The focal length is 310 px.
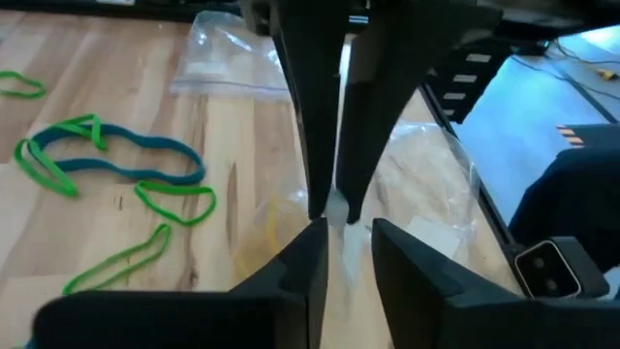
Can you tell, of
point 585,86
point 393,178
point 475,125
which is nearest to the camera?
point 393,178

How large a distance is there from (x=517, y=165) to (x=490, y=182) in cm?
18.9

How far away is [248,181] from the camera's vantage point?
11.99 inches

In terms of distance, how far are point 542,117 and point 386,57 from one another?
1764 millimetres

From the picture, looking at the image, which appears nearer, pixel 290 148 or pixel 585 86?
pixel 290 148

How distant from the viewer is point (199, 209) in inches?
10.96

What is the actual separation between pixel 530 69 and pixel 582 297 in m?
1.97

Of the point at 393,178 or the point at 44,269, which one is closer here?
the point at 44,269

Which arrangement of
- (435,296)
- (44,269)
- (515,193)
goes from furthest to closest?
(515,193) → (44,269) → (435,296)

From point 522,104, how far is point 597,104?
0.46 m

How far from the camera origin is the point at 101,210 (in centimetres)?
26.5

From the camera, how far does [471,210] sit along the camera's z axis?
11.96 inches

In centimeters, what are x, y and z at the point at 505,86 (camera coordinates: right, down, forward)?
(99.0, -46.5, 160.0)

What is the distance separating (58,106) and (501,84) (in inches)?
72.01

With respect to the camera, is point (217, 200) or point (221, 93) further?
point (221, 93)

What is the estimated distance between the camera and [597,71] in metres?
1.83

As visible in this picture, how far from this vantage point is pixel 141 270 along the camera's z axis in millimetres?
239

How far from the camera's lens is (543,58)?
1.85 meters

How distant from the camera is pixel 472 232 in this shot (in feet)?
0.97

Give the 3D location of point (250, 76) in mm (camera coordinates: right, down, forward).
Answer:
(-80, -130, 402)

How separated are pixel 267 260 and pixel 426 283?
21.2 cm

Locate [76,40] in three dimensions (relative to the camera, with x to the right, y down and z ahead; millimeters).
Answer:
(-309, -178, 404)

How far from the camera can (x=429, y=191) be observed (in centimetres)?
32.6
